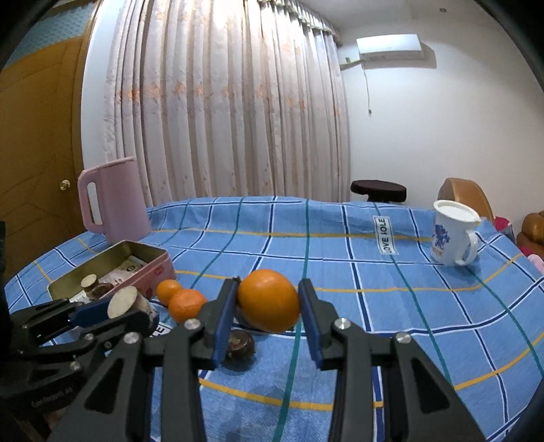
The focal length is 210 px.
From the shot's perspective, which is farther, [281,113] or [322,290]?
[281,113]

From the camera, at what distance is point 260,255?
359 millimetres

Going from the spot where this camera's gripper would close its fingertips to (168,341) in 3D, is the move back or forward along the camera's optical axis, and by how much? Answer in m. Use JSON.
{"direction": "back", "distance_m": 0.064}

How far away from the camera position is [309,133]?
1778 mm

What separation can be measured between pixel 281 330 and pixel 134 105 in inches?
48.05

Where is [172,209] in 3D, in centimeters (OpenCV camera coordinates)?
(-26.0, -6.5, 53.7)

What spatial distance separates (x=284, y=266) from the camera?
32.0cm

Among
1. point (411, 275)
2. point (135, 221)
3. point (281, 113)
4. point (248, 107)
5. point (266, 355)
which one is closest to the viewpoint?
point (266, 355)

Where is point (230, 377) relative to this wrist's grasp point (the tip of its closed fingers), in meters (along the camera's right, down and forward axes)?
(-0.032, 0.091, 0.020)

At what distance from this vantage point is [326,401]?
0.120 metres

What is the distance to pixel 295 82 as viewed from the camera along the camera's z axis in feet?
4.846

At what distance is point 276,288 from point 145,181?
1.122 metres

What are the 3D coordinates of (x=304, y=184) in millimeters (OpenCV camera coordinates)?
(359, -452, 1889)

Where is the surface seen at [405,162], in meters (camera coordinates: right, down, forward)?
(1.626, -0.818, 1.916)

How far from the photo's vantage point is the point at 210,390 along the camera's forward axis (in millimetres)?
135

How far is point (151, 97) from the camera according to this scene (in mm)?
835

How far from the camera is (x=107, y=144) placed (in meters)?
0.740

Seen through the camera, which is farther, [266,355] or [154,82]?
[154,82]

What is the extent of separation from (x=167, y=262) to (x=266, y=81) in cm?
158.1

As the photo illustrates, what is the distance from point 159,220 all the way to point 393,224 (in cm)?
58.6

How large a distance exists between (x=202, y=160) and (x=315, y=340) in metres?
1.306

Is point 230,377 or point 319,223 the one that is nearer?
point 230,377

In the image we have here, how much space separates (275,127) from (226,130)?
421 mm

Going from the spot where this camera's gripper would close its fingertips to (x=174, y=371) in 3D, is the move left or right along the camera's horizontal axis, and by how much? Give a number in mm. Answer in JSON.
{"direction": "left", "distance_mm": 31}

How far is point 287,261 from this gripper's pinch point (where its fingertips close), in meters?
0.209

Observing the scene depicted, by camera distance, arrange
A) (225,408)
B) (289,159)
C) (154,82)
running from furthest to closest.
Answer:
(289,159) → (154,82) → (225,408)

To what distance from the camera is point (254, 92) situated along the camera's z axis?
124.5 centimetres
